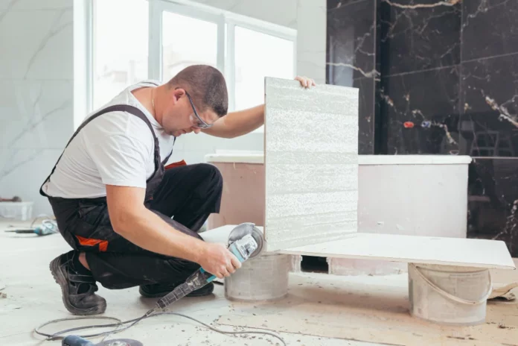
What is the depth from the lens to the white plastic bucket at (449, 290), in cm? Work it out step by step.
Opposite edges: (408, 293), (490, 293)
True span across the view ~ 27.2 cm
Span in the image = 490 - 408 = 82 px
Focal length ~ 500 px
Depth = focal length * true span / span in the image = 500 * 27.2 / 82 = 165.9 cm
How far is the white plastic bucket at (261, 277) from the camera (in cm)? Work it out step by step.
Opposite edges: (224, 279), (288, 279)
True span across the view ~ 24.5 cm
Span in the image = 288 - 224 = 64 px
Depth = focal length * true span / span in the image = 500 * 24.5 / 64 = 191.4 cm
